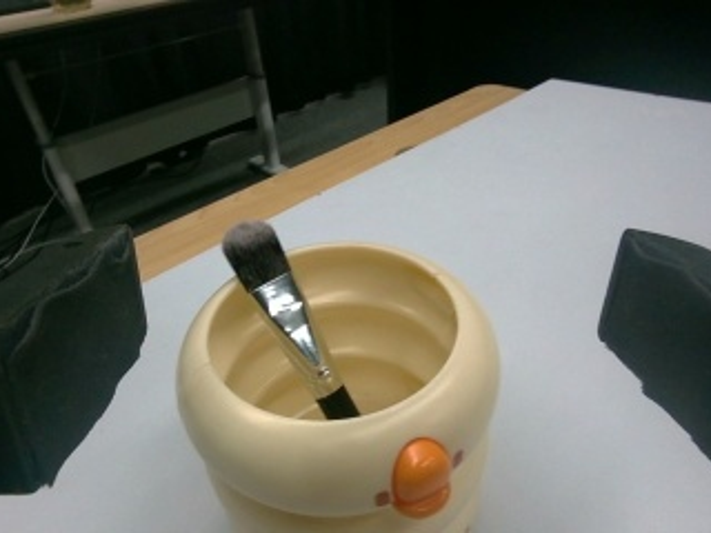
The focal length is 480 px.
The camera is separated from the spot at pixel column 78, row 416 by 7 cm.
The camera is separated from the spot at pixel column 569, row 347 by 27 cm.
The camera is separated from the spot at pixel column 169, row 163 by 210 cm.
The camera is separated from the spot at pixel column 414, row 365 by 20 cm.
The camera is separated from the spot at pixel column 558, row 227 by 36 cm.
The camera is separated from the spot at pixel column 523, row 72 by 117 cm.
